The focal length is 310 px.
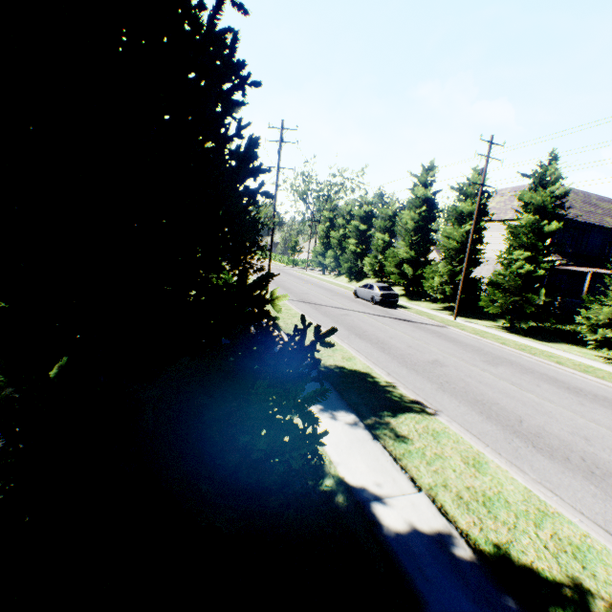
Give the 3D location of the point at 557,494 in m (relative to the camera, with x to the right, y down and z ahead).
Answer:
(4.31, 3.25, 5.26)

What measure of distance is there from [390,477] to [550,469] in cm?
346

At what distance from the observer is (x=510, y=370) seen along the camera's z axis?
11.8 metres

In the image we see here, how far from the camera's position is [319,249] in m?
49.9

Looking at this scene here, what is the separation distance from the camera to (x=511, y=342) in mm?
16125

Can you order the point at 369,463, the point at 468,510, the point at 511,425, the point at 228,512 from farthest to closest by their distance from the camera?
the point at 511,425 → the point at 369,463 → the point at 468,510 → the point at 228,512

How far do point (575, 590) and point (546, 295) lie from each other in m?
18.5

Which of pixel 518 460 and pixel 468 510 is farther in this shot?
pixel 518 460

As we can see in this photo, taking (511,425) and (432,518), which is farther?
(511,425)

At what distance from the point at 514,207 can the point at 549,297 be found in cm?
1471

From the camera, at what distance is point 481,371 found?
11.2 m

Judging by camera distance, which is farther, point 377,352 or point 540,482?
point 377,352

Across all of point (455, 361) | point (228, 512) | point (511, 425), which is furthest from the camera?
point (455, 361)

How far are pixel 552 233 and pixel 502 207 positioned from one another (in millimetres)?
13970

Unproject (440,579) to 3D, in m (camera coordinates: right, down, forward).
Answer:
(1.53, 3.12, 3.49)

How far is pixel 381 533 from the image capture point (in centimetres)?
400

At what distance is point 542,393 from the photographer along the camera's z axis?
9.78 meters

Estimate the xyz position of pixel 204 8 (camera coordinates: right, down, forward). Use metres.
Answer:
(-0.91, -2.67, 2.74)

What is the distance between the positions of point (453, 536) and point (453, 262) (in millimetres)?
22992

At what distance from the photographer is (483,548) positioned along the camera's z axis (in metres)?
3.94

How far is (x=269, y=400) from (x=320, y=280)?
122 feet

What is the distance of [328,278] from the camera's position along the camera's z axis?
4403 centimetres

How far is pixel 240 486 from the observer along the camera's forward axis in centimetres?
243
